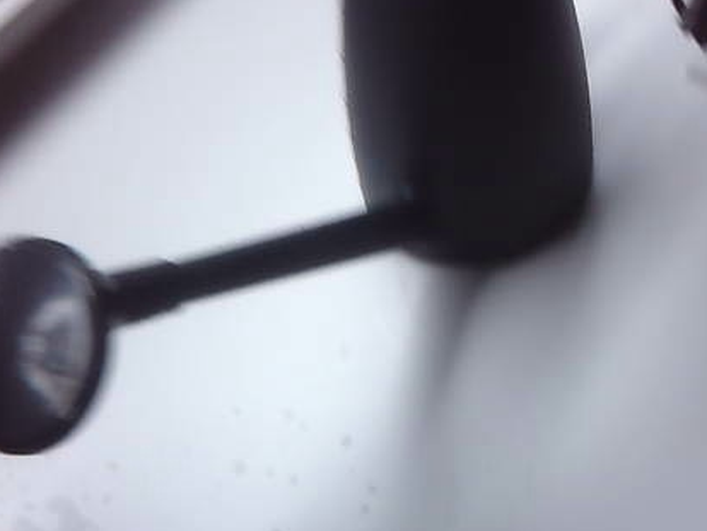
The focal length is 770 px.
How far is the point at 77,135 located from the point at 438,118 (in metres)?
0.307

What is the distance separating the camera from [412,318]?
1.384 ft

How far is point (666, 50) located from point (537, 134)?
0.170 meters

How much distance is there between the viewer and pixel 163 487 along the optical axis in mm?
404

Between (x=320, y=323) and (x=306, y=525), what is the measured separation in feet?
0.363

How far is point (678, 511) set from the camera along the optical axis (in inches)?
13.31

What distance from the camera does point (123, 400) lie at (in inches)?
17.23

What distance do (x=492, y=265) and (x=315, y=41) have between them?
22.6 centimetres

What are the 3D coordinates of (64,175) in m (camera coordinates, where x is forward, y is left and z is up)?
(0.541, 0.193, 0.060)

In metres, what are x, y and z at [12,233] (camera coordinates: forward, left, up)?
(0.524, 0.219, 0.020)

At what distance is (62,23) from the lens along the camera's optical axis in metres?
0.627

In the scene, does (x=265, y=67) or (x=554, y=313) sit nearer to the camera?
(x=554, y=313)

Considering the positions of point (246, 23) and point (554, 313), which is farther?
point (246, 23)

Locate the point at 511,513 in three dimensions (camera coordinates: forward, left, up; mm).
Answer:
(355, -74, -116)

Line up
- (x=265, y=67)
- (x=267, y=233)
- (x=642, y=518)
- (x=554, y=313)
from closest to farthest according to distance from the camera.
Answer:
(x=642, y=518) < (x=554, y=313) < (x=267, y=233) < (x=265, y=67)

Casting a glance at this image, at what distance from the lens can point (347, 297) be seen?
1.438 feet

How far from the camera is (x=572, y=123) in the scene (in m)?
0.385

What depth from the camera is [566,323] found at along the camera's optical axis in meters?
0.399

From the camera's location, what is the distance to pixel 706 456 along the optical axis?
34.8 cm

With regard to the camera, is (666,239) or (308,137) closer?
(666,239)

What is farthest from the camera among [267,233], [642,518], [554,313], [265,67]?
[265,67]

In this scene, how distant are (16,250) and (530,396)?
24.2 cm

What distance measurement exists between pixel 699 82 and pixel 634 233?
11.5 cm
